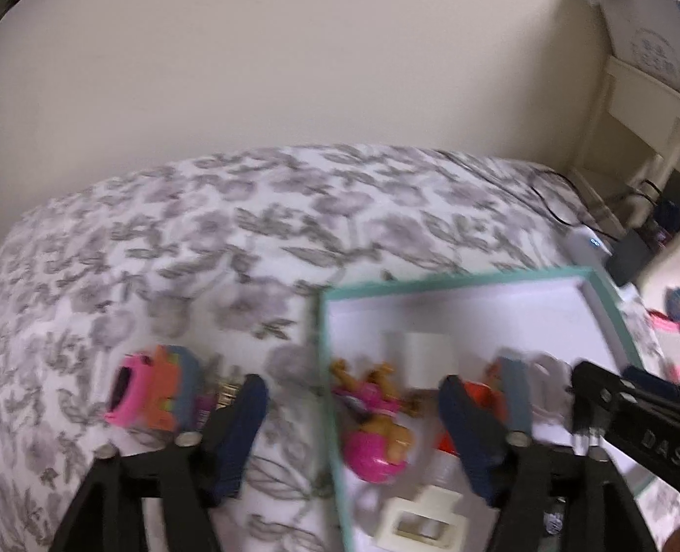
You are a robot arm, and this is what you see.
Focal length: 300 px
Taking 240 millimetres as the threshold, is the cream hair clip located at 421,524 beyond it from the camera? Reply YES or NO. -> NO
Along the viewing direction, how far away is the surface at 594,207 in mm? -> 389 millimetres
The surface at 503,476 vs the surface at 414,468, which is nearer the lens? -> the surface at 503,476
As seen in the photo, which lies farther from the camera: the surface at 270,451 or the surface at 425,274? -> the surface at 425,274
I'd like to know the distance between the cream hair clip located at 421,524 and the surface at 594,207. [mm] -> 559 millimetres
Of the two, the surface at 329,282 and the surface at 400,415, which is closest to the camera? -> the surface at 400,415
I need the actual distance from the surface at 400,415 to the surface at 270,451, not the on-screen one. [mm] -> 93 millimetres
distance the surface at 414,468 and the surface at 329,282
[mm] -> 168 millimetres
